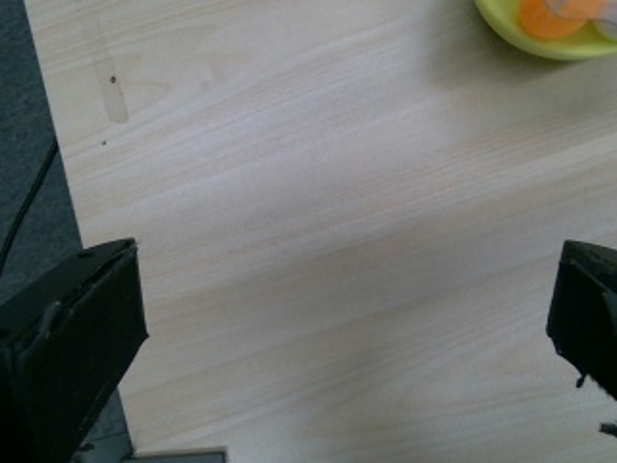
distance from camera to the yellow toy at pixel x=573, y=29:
6 in
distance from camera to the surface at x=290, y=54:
8 in
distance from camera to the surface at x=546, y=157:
7 in
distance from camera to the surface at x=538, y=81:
7 in
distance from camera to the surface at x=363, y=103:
8 in
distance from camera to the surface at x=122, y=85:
8 in
